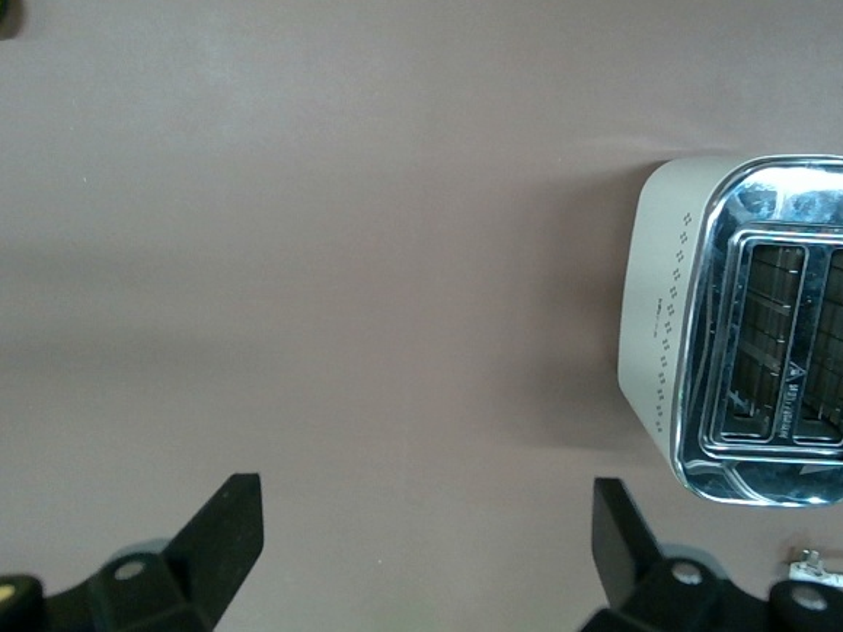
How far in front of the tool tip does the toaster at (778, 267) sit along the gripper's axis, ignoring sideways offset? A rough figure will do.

221 mm.

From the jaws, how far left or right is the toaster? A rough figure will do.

Right: 222 mm.

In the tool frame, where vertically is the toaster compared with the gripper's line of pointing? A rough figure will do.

Up: 46 mm.

